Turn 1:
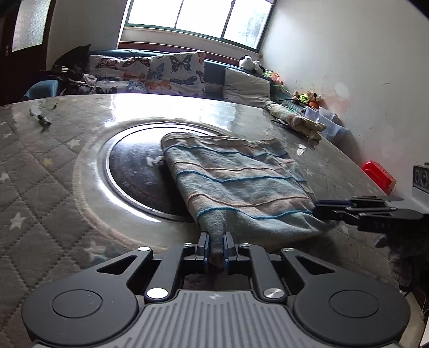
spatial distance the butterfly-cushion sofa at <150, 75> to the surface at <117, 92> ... 15in
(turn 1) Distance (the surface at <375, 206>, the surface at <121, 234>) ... 12in
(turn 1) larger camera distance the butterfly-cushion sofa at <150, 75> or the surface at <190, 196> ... the butterfly-cushion sofa at <150, 75>
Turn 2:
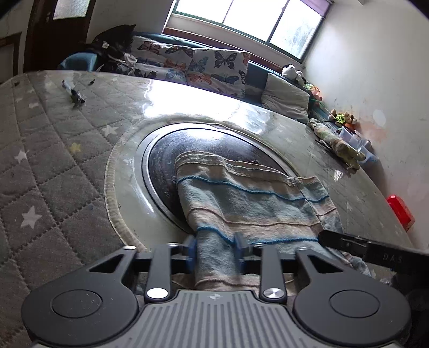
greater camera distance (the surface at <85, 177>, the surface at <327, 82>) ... the surface at <327, 82>
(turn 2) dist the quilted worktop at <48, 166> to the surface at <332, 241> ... 13in
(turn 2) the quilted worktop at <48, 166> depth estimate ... 6in
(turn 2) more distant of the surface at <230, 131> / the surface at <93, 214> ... the surface at <230, 131>
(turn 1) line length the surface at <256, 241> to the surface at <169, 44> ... 109in
